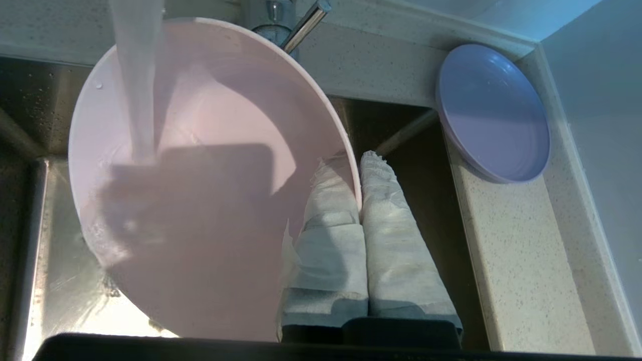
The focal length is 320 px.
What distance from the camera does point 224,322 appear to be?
138mm

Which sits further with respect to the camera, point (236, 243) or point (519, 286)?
point (519, 286)

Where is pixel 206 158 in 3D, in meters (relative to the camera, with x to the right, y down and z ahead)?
(-0.057, -0.012, 0.158)

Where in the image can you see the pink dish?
(201, 201)

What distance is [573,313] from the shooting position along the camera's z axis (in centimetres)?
41.7

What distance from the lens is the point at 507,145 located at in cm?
45.6

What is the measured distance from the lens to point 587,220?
430 millimetres

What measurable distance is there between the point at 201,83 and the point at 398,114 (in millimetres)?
356

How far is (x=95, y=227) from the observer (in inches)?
5.14

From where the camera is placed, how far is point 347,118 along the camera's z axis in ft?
1.455

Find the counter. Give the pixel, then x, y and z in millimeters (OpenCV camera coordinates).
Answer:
(516, 240), at (260, 78, 425)

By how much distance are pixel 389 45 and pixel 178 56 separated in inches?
14.98

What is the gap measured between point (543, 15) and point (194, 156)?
53.4 cm

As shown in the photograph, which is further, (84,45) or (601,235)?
(601,235)

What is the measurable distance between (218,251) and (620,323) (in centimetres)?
50.5

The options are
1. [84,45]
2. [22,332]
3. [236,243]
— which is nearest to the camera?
[236,243]

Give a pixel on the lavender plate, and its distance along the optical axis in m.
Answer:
(494,110), 0.472 m

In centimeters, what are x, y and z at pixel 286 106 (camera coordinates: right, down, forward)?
(-1.5, -3.3, 13.8)

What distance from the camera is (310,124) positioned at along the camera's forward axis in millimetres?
134

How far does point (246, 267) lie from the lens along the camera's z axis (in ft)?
0.501
